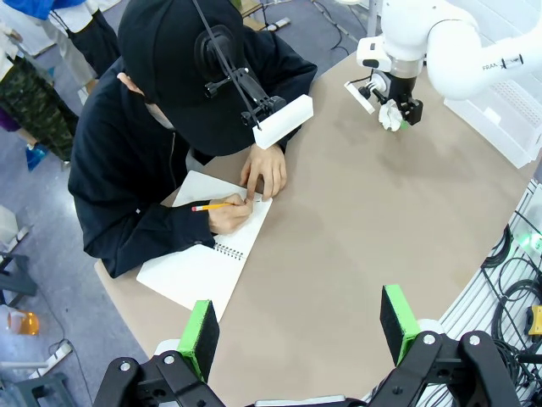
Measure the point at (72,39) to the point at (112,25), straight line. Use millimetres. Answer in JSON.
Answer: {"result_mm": 1765}
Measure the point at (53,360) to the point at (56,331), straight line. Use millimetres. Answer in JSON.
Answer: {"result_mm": 195}
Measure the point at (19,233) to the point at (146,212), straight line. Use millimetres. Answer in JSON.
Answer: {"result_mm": 1900}
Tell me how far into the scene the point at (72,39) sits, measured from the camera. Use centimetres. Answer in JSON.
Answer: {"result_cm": 126.3}
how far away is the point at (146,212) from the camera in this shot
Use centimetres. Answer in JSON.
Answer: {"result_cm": 60.5}
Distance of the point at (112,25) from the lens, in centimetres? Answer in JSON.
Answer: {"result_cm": 257.2}
